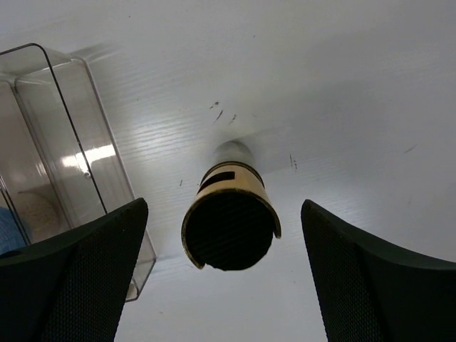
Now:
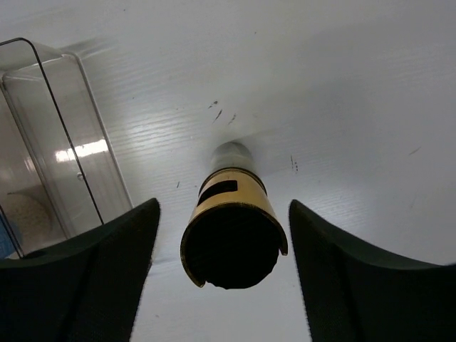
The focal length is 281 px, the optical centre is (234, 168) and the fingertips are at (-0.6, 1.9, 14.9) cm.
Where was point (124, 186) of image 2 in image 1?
[129, 185]
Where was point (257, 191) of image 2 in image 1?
[253, 181]
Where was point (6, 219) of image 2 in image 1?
[18, 216]
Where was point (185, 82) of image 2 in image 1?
[187, 84]
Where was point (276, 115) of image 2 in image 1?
[275, 114]
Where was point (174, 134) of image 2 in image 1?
[177, 134]
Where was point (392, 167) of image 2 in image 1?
[389, 164]
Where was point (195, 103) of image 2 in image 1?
[197, 104]
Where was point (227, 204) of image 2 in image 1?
[224, 189]
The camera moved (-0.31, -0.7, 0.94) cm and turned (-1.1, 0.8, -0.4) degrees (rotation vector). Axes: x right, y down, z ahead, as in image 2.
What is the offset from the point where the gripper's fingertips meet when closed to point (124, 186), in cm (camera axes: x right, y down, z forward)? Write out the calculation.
Match in image 1: (129, 185)
Lens distortion: small
Corrected for the turn = (129, 185) rotated by (1.1, -0.8, 0.4) degrees = (125, 179)
Shift in y = 179 - 186 = -7 px, too small to triangulate
Depth ~ 28.3 cm
Right of the camera = (x - centre x) * depth / focal length = (124 - 234) * 28.3 / 281 = -11.1 cm
Down from the camera = (y - centre y) * depth / focal length = (186 - 168) * 28.3 / 281 = 1.8 cm
Offset = (right, down, depth) - fingertips = (-11.1, 1.8, 28.3) - (-0.6, 1.9, 14.9) = (-10.5, -0.1, 13.4) cm
Would closing now pinch that exact spot? no
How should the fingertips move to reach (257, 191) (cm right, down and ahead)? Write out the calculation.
Match in image 1: (253, 181)
Lens distortion: small
Corrected for the turn = (253, 181) rotated by (1.1, -0.8, 0.4) degrees = (249, 176)
Shift in y = 176 - 191 = -15 px
Pixels from centre = 176 - 168 = 8 px
Depth = (focal length * move down - pixels from centre * move ahead) / shift = (281 * (-0.7) - 8 * 0.94) / (-15) = (-196.7 - 7.52) / (-15) = -204.22 / (-15) = 13.6 cm
Right of the camera = (x - centre x) * depth / focal length = (257 - 234) * 13.6 / 281 = 1.1 cm
Down from the camera = (y - centre y) * depth / focal length = (191 - 168) * 13.6 / 281 = 1.1 cm
Offset = (right, down, depth) - fingertips = (1.1, 1.1, 13.6) - (-0.6, 1.9, 14.9) = (1.7, -0.8, -1.3) cm
Would closing now pinch that exact spot? maybe
